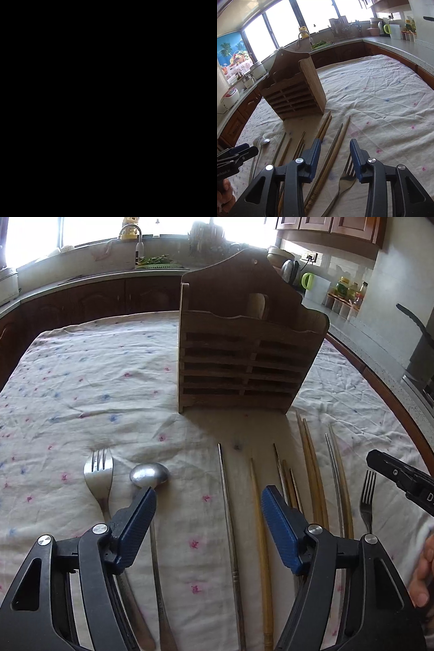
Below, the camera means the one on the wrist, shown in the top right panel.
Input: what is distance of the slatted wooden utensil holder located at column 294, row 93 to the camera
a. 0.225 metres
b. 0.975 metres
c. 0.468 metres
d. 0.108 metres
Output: a. 0.225 metres
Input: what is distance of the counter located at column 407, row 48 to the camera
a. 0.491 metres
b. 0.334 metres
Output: b. 0.334 metres
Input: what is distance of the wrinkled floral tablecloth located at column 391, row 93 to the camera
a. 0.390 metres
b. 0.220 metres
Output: b. 0.220 metres
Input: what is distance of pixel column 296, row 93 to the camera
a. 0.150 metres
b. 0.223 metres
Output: b. 0.223 metres
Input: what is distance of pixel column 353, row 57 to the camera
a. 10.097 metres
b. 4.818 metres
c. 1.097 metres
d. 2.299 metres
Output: c. 1.097 metres
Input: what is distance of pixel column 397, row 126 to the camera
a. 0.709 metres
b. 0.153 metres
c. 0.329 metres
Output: b. 0.153 metres
